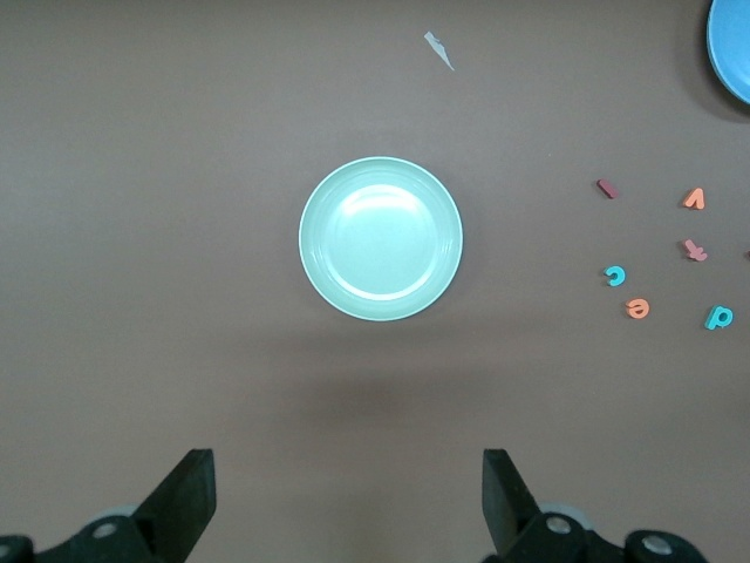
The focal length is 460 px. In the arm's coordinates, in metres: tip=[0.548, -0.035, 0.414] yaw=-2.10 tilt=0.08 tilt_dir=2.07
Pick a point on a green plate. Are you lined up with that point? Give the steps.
Green plate: at (381, 235)
Going straight down, the gripper lands at: (384, 284)
Offset right in the picture ≈ -0.002 m
Offset up in the picture ≈ 0.061 m
Picture right, in the arm's axes = (cos(yaw), sin(yaw)) = (cos(-2.10), sin(-2.10)) = (-0.505, -0.863)
Picture up, in the arm's axes = (-sin(yaw), cos(yaw)) = (0.863, -0.505)
Move = offset right × picture right + offset up × picture up = -0.002 × (-0.505, -0.863) + 0.061 × (0.863, -0.505) = (0.054, -0.029) m
Goal = tip + move = (0.548, -0.035) + (0.054, -0.029) = (0.602, -0.064) m
Distance to move = √(0.054² + (-0.029)²) = 0.061 m
Lined up (within 0.02 m)? 0.061 ≥ 0.02, so no
